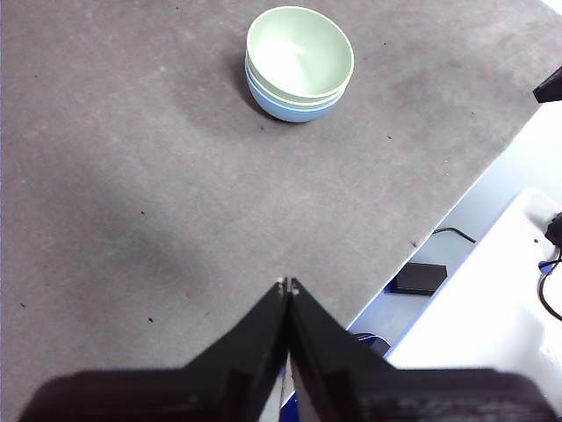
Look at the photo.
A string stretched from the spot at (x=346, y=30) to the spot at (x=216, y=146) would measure 0.32 metres.
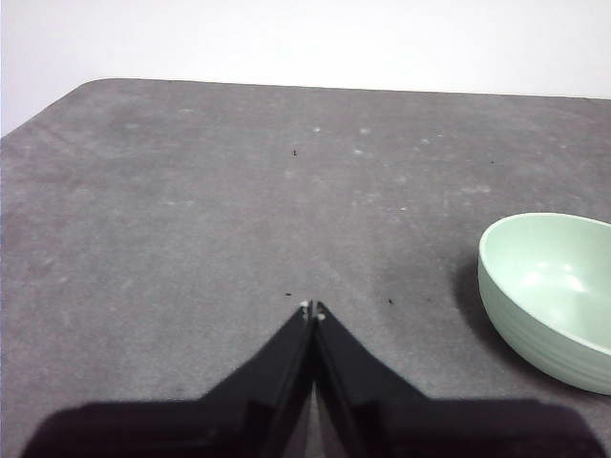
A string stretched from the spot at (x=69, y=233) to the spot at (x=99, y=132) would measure 0.22 metres.
